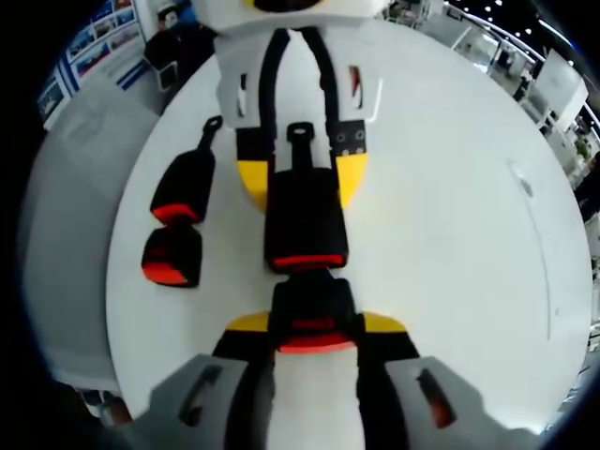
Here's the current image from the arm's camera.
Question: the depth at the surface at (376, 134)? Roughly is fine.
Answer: 0.19 metres

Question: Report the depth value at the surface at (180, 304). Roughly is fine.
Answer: 0.13 metres

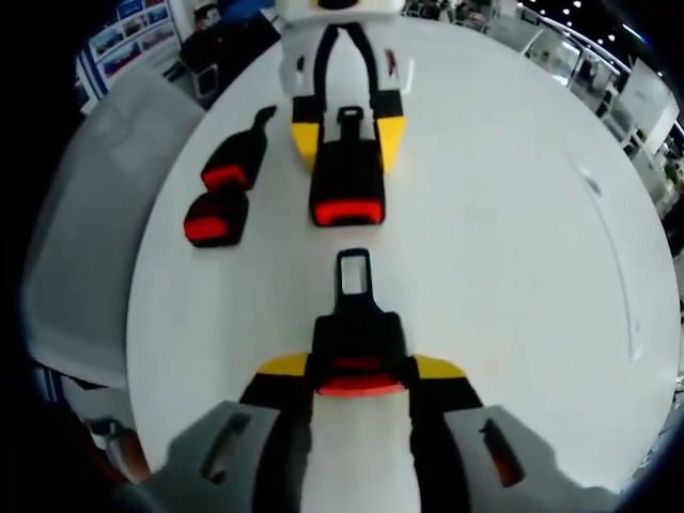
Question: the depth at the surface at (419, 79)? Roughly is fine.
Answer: 0.26 metres

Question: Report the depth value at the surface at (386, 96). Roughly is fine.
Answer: 0.13 metres

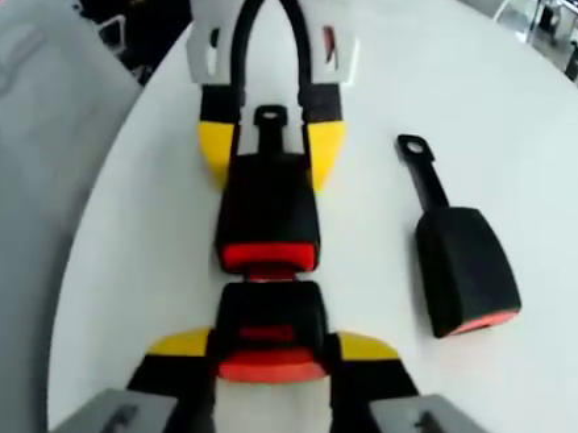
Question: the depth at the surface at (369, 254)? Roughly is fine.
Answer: 0.16 metres

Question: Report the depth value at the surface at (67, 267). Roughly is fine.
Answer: 0.15 metres

